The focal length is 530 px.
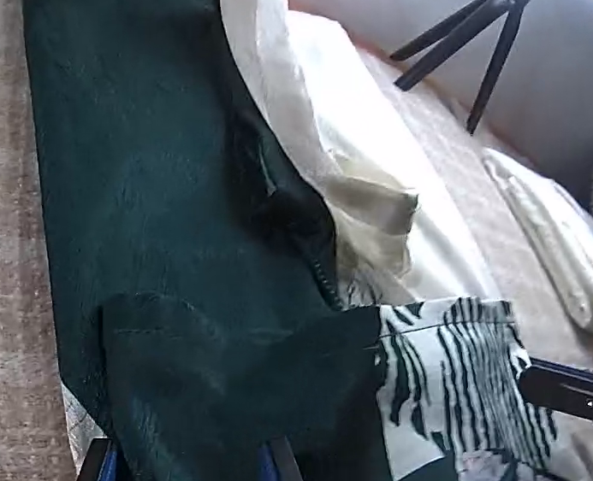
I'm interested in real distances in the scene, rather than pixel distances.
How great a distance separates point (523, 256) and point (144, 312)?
340 millimetres

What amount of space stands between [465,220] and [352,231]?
6.92 inches

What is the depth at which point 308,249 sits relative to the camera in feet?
0.66

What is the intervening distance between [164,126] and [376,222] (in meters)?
0.09

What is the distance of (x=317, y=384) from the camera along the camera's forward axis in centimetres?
14.6

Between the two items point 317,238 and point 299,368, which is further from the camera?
point 317,238

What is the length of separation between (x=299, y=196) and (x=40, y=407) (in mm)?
121

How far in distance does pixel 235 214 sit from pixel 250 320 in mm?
47

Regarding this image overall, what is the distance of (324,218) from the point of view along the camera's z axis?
0.658 feet

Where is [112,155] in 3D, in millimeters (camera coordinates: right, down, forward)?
(-61, -30, 172)

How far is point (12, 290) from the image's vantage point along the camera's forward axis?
4.80 inches

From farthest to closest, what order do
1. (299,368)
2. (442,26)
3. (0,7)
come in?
1. (442,26)
2. (0,7)
3. (299,368)

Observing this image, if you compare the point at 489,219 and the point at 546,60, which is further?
the point at 546,60

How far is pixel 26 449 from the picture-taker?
9.9 centimetres

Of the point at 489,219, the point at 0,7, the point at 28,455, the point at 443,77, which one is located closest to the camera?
the point at 28,455

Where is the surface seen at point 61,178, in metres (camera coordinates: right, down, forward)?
(-0.071, -0.021, 0.151)

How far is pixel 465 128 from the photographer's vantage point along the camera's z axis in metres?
0.53

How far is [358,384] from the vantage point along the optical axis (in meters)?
0.15

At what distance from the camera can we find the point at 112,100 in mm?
192

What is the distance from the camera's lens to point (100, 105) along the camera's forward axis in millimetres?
186

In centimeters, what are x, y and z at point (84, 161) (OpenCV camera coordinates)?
(-6.8, -2.7, 16.2)

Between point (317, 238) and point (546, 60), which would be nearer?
point (317, 238)

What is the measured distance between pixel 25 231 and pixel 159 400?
6.3 centimetres
